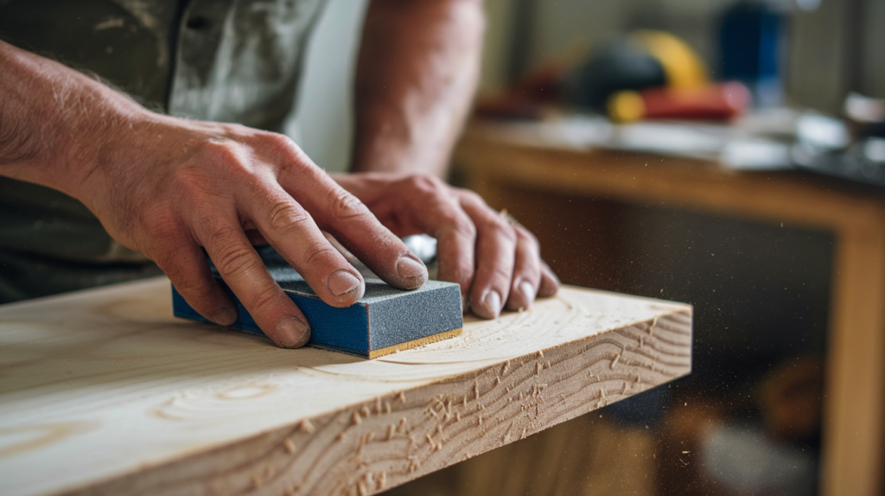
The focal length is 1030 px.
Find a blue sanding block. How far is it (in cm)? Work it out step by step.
Location: (360, 318)
Edges: (175, 297), (461, 321)
Size in the image = sqrt((461 - 175)^2 + (321 - 297)^2) = 287 px
True size ≈ 11.5 cm
Depth = focal length * true size / size in the image = 1030 * 11.5 / 287 = 41.3 cm
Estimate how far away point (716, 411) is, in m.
0.453
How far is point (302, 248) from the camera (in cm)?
40.7
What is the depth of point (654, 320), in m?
0.439
